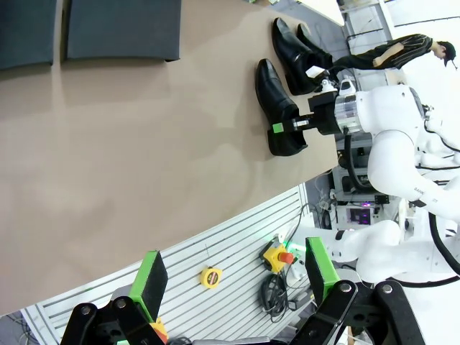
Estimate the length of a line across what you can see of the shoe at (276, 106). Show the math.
Physical span: about 8.5 cm
Edge pixels: (263, 110), (294, 103)
Span in the image = sqrt((294 - 263)^2 + (110 - 103)^2) = 32 px
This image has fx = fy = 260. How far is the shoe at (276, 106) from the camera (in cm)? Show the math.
Distance from the camera = focal length * physical span / span in the image = 260 * 8.5 / 32 = 69.1 cm
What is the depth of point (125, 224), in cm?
44.3
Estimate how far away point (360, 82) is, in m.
3.67
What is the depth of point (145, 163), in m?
0.47
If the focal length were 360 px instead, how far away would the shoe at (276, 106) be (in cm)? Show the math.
Distance from the camera = focal length * physical span / span in the image = 360 * 8.5 / 32 = 95.6 cm
